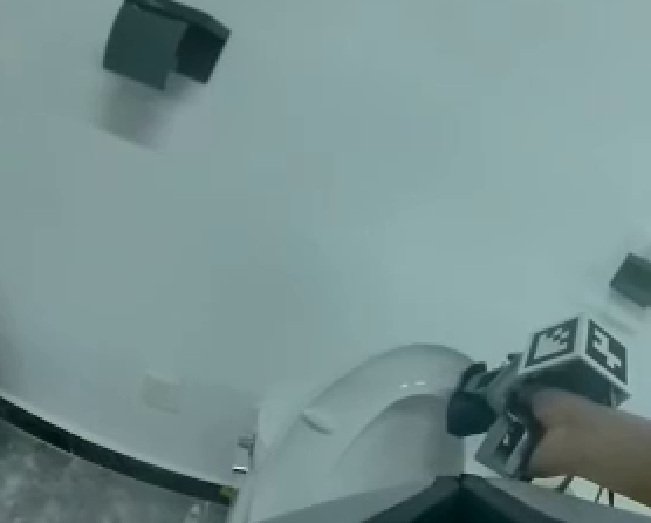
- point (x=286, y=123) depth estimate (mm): 642
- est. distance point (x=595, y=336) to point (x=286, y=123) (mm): 590
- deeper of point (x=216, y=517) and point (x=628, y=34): point (x=216, y=517)
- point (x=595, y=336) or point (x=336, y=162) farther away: point (x=336, y=162)
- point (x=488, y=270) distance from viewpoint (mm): 688
